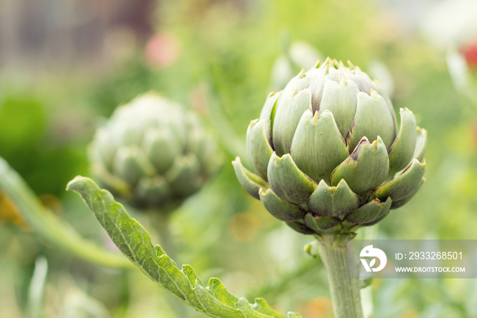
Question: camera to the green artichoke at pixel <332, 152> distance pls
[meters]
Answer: Somewhere near 0.360 metres.

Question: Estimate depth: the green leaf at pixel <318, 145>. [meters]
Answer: Its depth is about 0.360 metres.

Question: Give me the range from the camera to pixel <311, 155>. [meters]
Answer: Looks like 0.363 metres.

